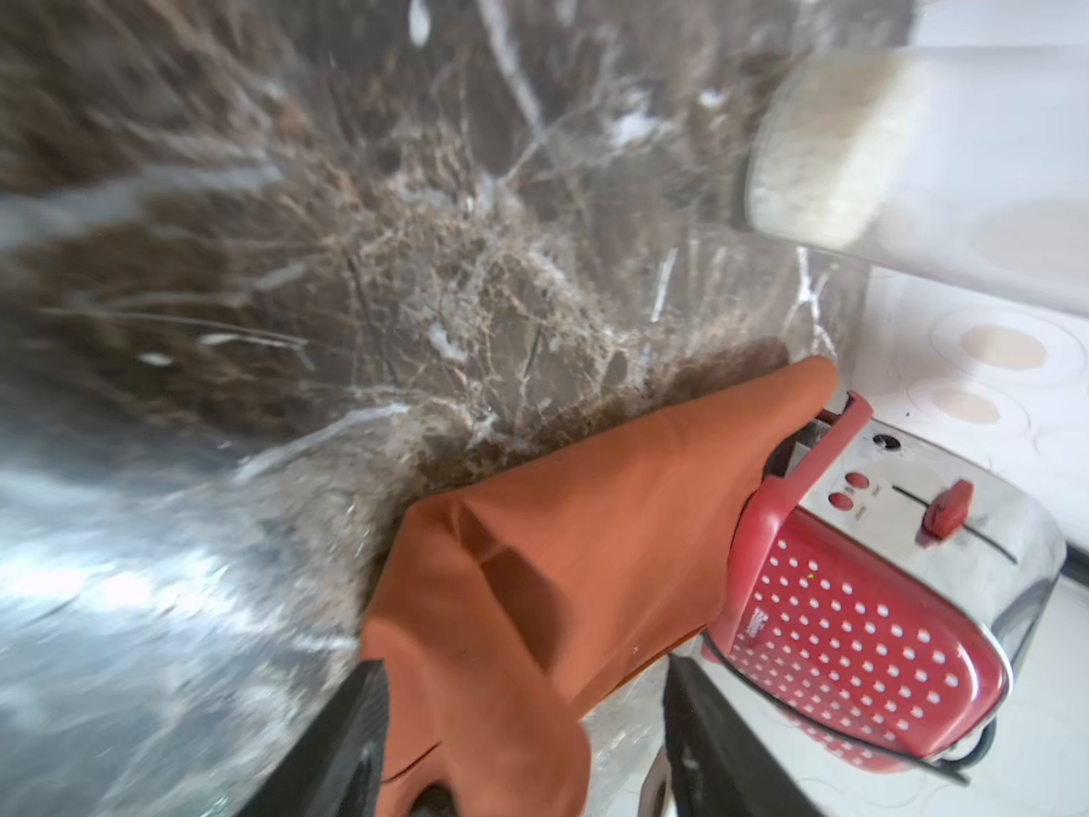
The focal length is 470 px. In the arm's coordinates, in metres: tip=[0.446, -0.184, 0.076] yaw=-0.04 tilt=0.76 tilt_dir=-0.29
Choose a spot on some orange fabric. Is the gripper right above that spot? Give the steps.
Orange fabric: at (554, 572)
Where the gripper would land: (405, 541)
Error right in the picture ≈ 0.046 m
Error up in the picture ≈ -0.042 m
Picture right, in the arm's axes = (cos(yaw), sin(yaw)) = (cos(-0.04), sin(-0.04)) = (0.999, -0.040)
Picture up, in the arm's axes = (-sin(yaw), cos(yaw)) = (0.040, 0.999)
Move = error right · picture right + error up · picture up = 0.046 · (0.999, -0.040) + (-0.042) · (0.040, 0.999) = (0.044, -0.044) m
Target = tip + move = (0.446, -0.184) + (0.044, -0.044) = (0.490, -0.228) m
Length of the move = √(0.044² + (-0.044)²) = 0.062 m
Lined up (within 0.02 m)? 0.062 ≥ 0.02, so no
